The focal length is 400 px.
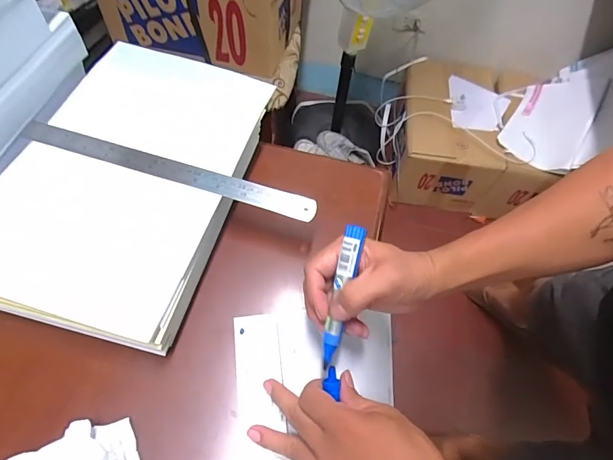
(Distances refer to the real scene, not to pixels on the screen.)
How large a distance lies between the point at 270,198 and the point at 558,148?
1.089 metres

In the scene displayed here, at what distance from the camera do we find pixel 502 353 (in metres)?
1.231

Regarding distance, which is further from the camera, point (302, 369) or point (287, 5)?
point (287, 5)

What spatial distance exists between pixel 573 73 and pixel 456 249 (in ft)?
4.088

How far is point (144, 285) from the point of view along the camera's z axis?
42.2 centimetres

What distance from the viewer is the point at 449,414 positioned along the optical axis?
1.269m

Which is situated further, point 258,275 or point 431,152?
point 431,152

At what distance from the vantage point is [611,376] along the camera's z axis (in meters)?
0.420

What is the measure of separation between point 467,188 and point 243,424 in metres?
1.143

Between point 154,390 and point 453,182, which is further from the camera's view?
point 453,182

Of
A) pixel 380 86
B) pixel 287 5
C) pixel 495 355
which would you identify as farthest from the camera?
pixel 380 86

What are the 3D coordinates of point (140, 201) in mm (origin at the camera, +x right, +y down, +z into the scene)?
(-175, -30, 424)

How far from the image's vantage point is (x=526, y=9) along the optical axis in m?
1.229

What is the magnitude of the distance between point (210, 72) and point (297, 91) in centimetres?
110.4

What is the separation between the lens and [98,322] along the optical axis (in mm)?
413

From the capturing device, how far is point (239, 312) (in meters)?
0.411

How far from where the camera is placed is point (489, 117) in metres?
1.307

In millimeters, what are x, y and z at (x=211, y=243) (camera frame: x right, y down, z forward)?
(-100, 14, 421)

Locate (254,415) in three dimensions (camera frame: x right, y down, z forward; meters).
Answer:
(-0.047, 0.168, 0.364)

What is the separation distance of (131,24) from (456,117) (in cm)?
97.0

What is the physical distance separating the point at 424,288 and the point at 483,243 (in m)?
0.066

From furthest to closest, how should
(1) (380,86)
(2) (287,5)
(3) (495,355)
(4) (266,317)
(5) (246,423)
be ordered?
(1) (380,86) → (3) (495,355) → (2) (287,5) → (4) (266,317) → (5) (246,423)

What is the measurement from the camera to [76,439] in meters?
0.321
